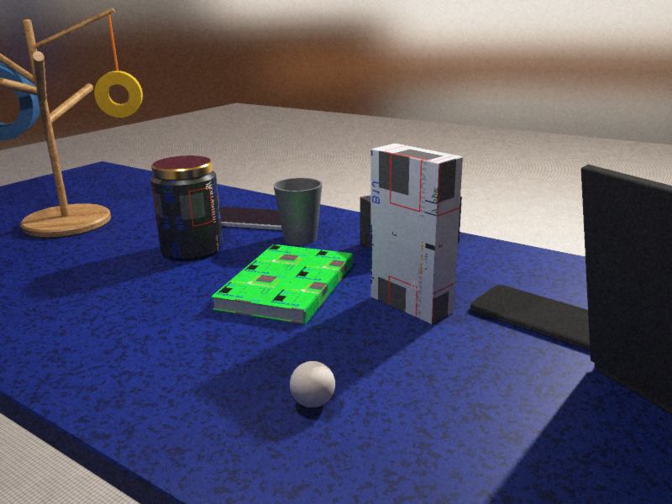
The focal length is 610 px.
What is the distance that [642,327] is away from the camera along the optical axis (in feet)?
1.641

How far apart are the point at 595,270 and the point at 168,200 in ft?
1.768

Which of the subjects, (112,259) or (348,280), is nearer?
(348,280)

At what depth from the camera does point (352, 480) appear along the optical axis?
0.451 metres

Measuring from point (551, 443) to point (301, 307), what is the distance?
0.295 meters

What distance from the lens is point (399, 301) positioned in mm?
694

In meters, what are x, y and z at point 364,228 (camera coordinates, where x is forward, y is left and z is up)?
(0.867, -0.041, 0.034)

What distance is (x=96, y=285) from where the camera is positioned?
0.778 meters

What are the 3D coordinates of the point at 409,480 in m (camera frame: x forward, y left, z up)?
(0.450, -0.055, -0.170)

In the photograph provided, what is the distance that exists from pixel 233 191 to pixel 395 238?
0.555m

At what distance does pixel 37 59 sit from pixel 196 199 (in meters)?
0.258

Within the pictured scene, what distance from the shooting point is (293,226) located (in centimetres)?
87.7

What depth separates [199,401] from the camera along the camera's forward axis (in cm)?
54.6

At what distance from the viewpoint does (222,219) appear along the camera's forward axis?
3.212 ft

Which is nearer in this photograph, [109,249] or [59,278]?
[59,278]

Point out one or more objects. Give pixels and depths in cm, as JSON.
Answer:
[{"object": "book", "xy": [284, 284], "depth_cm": 72.8}, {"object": "box", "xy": [415, 229], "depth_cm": 64.5}, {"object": "jar", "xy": [186, 207], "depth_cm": 81.2}, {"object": "ball", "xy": [312, 384], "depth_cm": 51.3}]

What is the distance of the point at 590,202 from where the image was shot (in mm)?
489

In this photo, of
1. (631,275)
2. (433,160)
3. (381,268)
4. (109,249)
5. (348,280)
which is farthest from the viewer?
(109,249)
